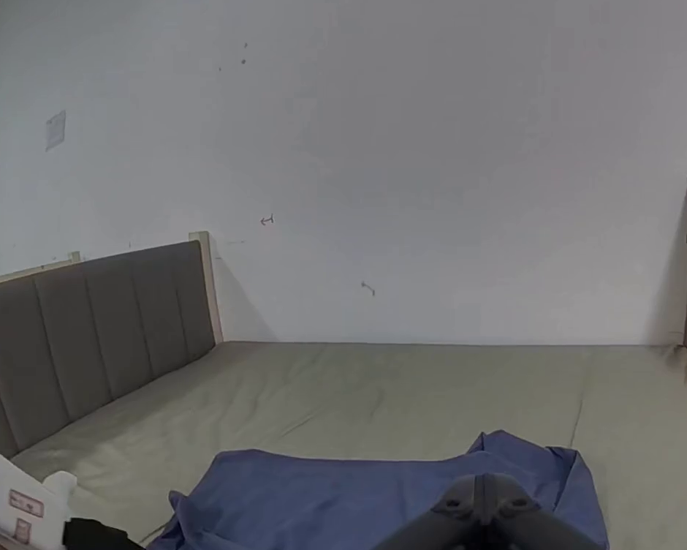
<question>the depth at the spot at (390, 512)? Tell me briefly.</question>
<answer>Around 19.1 inches.</answer>
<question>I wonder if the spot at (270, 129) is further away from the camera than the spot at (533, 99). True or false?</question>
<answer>True</answer>
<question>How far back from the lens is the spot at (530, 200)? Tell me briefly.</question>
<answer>The spot at (530, 200) sits about 39.7 inches away.</answer>
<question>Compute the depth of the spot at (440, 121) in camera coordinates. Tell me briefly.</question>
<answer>That's 42.3 inches.</answer>
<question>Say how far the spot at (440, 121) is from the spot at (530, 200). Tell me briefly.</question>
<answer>I'd say 13.1 inches.</answer>
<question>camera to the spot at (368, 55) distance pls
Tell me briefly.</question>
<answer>It's about 44.5 inches away.</answer>
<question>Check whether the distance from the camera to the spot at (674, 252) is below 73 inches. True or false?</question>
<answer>True</answer>
